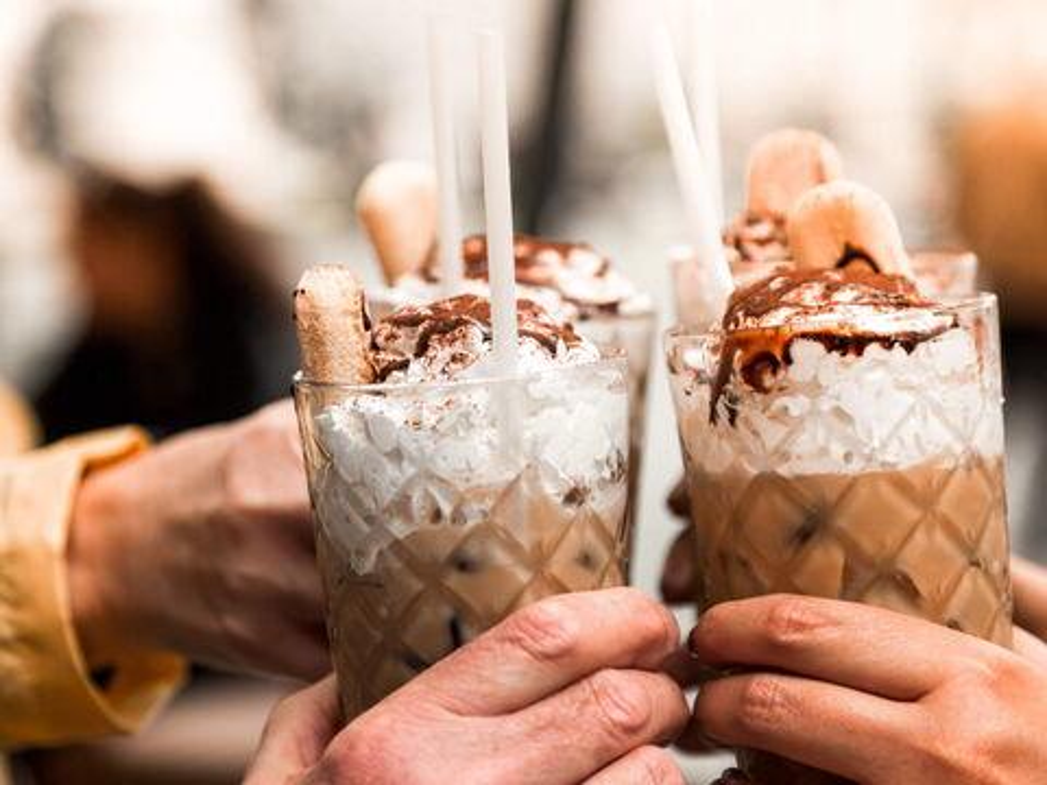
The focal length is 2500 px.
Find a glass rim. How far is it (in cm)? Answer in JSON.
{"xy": [463, 382], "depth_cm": 61.2}
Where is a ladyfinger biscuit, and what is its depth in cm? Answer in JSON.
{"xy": [400, 214], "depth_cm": 80.4}
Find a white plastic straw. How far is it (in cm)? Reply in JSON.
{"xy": [498, 201], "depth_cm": 61.4}
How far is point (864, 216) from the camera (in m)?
0.665
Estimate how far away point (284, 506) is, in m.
0.789
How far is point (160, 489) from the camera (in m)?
0.855
